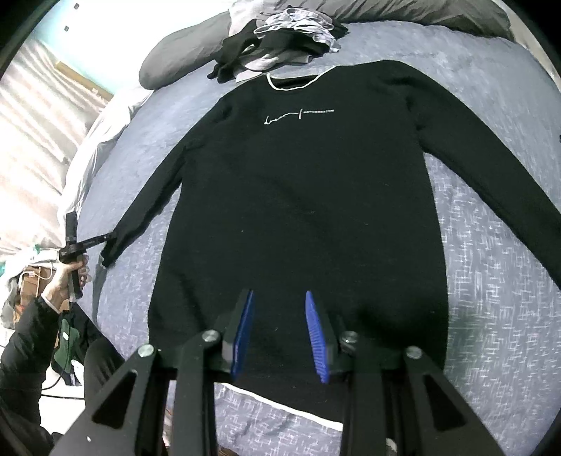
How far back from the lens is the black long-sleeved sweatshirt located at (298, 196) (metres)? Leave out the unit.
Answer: 0.265
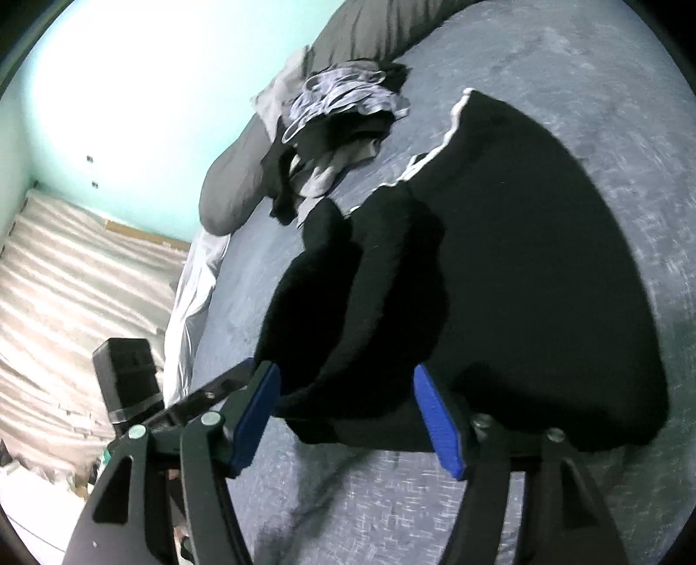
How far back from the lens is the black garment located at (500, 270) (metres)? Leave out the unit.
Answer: 0.155
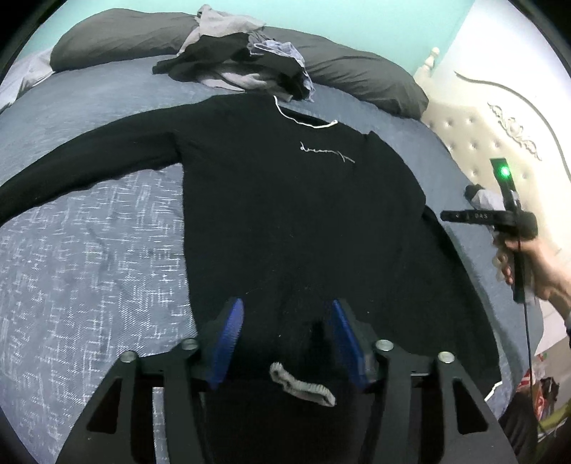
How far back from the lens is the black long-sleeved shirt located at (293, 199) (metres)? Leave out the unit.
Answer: 0.228
